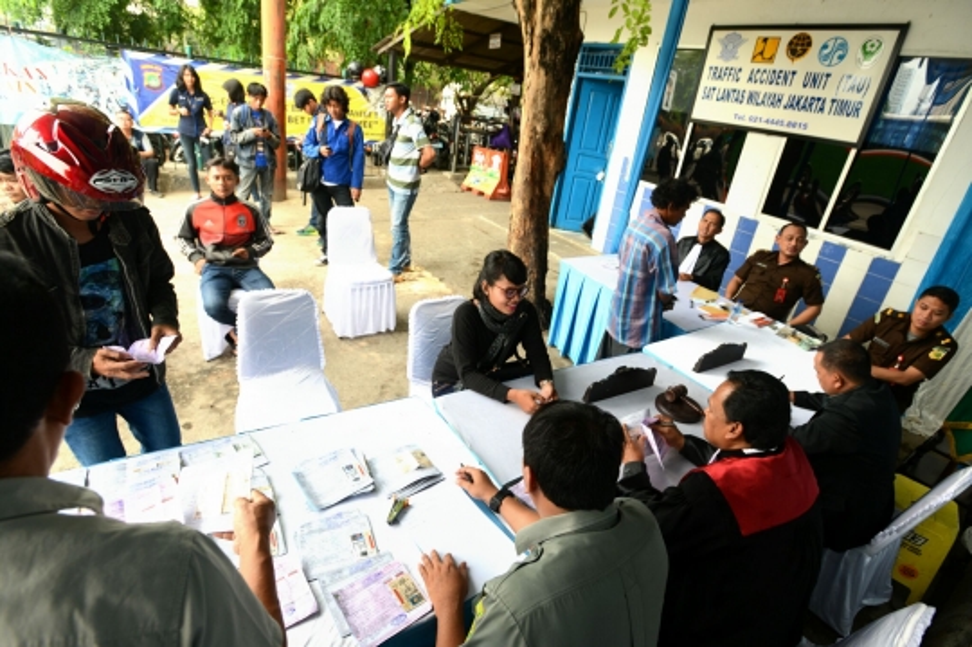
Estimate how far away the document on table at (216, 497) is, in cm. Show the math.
Opposite edges: (216, 458), (216, 532)
Physical size ≈ 23.7 cm
Size in pixels = 532 − 458 = 74 px
Focal length ≈ 500 px
Distance = focal length × physical size / size in pixels = 500 × 23.7 / 74 = 160.1 cm
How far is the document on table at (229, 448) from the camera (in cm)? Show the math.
Opposite edges: (179, 451), (264, 451)
Physical size ≈ 30.3 cm
Size in pixels = 264 − 179 = 85 px
Distance = focal length × physical size / size in pixels = 500 × 30.3 / 85 = 178.2 cm
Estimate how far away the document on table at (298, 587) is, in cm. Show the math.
Opposite edges: (286, 555), (302, 621)
Physical size ≈ 18.4 cm
Size in pixels = √((302 − 286)² + (621 − 555)²) = 68 px
Distance = focal length × physical size / size in pixels = 500 × 18.4 / 68 = 135.3 cm
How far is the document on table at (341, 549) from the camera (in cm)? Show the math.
Opposite edges: (298, 553), (371, 524)
Physical size ≈ 23.6 cm
Size in pixels = √((371 − 298)² + (553 − 524)²) = 79 px
Distance = focal length × physical size / size in pixels = 500 × 23.6 / 79 = 149.4 cm
